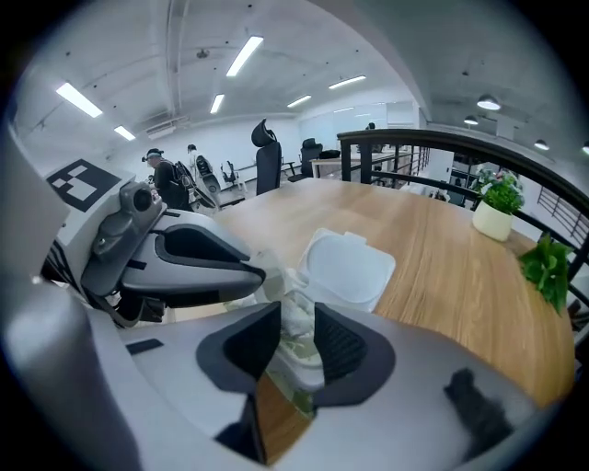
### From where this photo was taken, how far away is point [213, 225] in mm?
From the lens, point [213, 225] is about 119 mm away.

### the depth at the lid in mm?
The depth of the lid is 127 mm.

